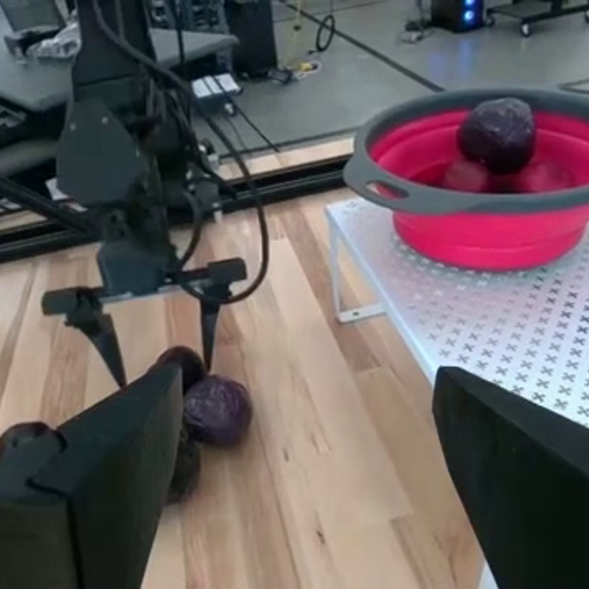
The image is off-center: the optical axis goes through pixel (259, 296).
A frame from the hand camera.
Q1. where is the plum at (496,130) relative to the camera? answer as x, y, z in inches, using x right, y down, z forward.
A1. (7.3, -5.0, 16.1)

